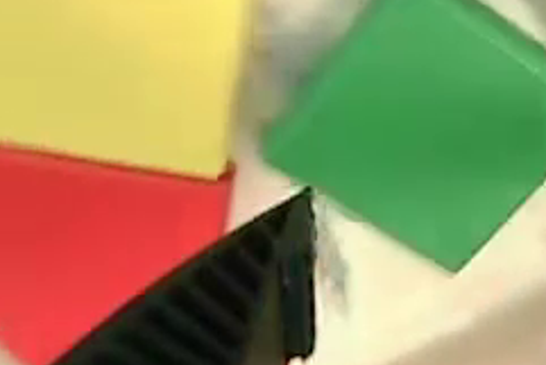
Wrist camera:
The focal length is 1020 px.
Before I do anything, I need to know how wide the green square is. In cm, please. Roughly 3.5 centimeters.
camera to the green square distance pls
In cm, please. Roughly 14.0 centimeters.
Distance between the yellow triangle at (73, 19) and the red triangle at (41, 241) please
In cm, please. Roughly 3.7 centimeters.
